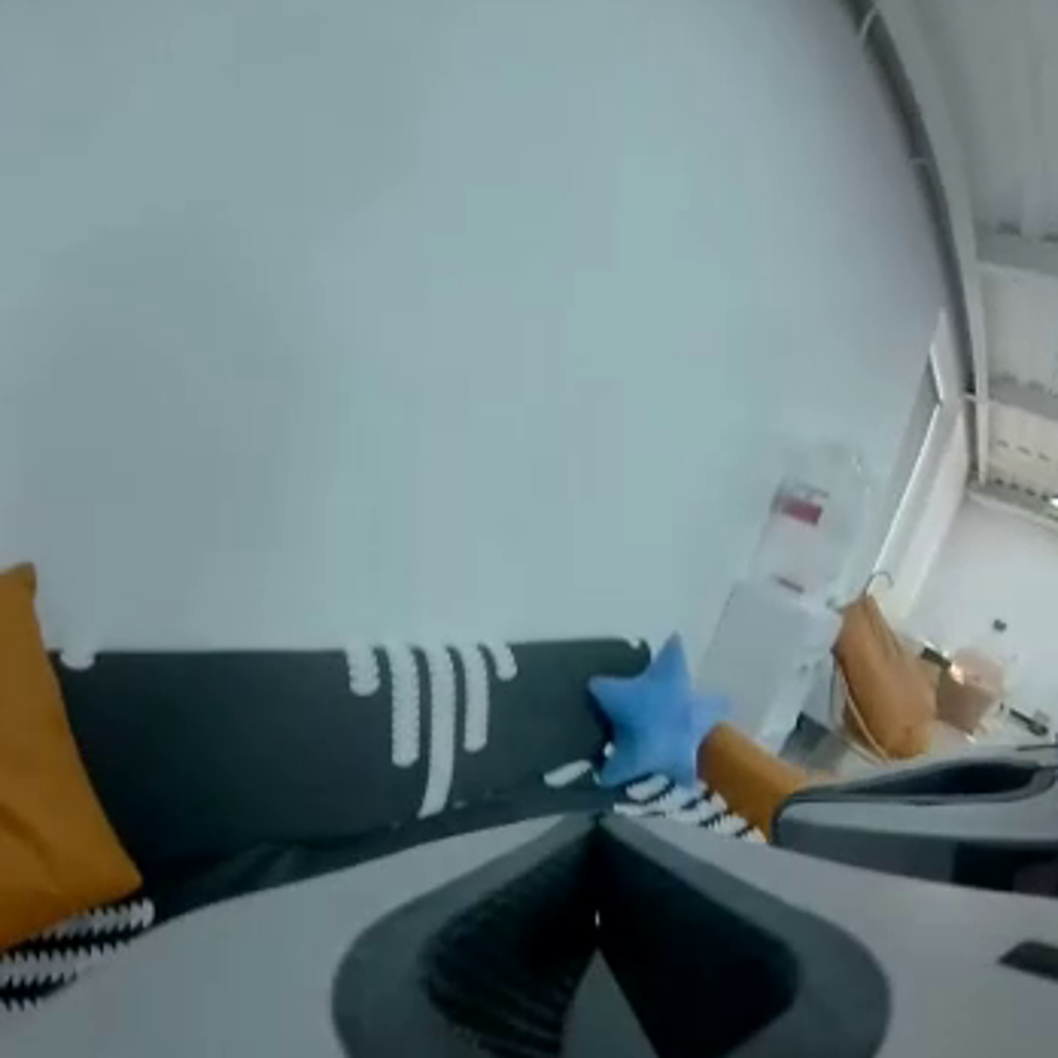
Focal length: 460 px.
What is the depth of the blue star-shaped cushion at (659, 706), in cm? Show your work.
Actual size ≈ 26.3 cm
Edge pixels: (656, 656), (664, 774)
Size in the image = √((664 - 656)² + (774 - 656)²) = 118 px
Depth = focal length · actual size / size in the image = 460 · 26.3 / 118 = 102.5 cm
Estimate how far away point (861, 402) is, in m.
1.497
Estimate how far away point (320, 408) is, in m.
0.508
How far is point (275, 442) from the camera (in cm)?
48.9
